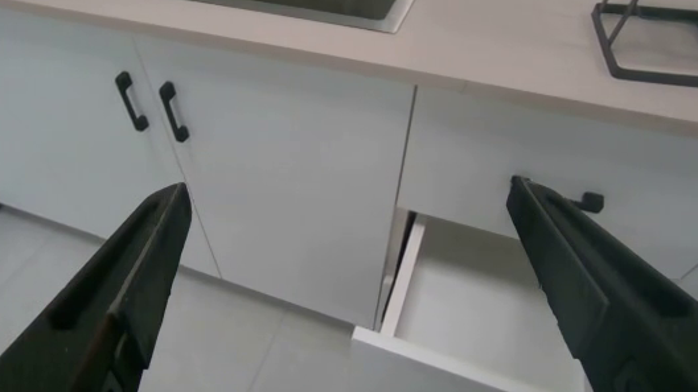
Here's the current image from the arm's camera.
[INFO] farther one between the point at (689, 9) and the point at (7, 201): the point at (7, 201)
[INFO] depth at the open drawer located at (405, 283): 59.4 cm
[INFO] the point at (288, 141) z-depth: 60.1 cm
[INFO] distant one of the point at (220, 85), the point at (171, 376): the point at (171, 376)
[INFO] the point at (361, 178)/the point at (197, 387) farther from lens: the point at (197, 387)
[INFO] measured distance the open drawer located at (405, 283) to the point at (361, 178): 15.3 cm
